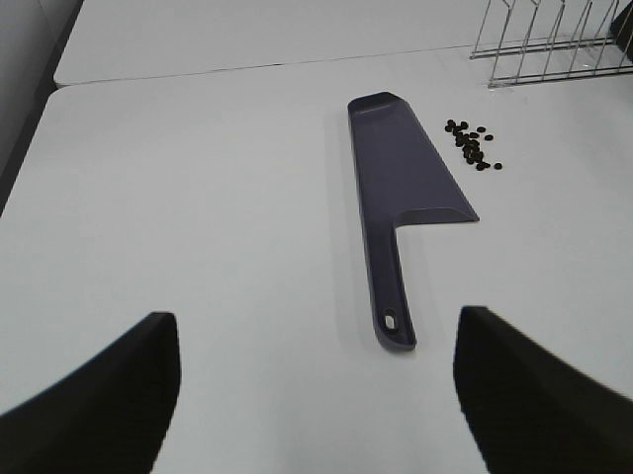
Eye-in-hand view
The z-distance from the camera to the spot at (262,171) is 496 mm.
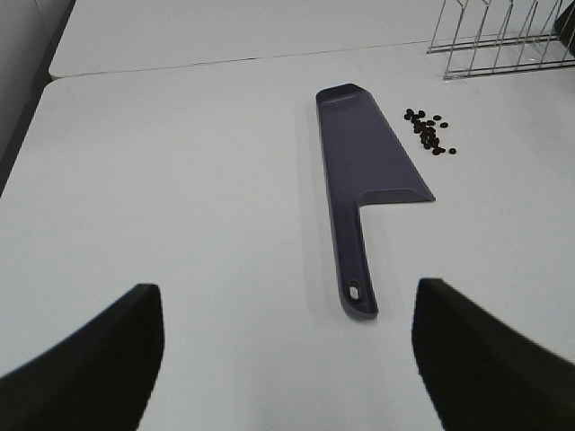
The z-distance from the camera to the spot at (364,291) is 369 mm.
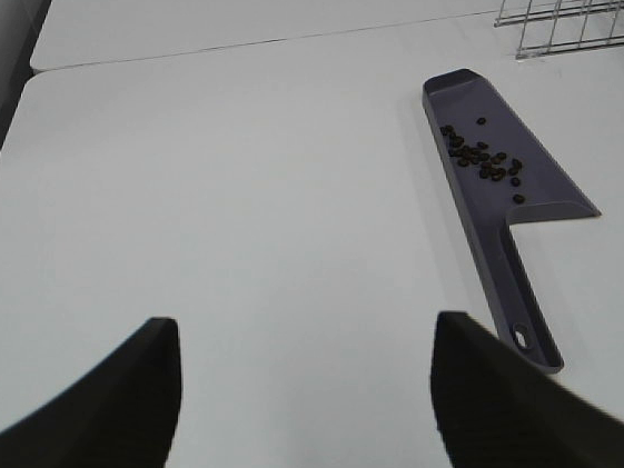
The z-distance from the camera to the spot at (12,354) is 390 mm.
